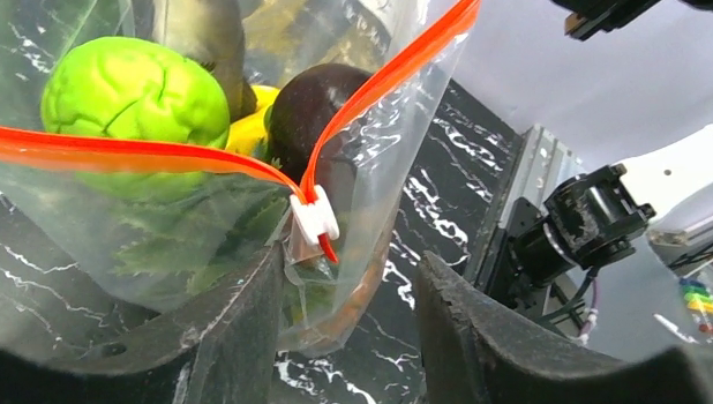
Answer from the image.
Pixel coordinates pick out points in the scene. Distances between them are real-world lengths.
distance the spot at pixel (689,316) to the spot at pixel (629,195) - 361 millimeters
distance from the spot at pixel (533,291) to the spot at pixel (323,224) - 469 millimeters
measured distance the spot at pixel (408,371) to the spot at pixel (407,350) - 18 millimeters
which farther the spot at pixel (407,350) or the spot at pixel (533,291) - the spot at pixel (533,291)
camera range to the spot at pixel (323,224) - 128 millimeters
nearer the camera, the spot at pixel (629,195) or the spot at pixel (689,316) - the spot at pixel (629,195)
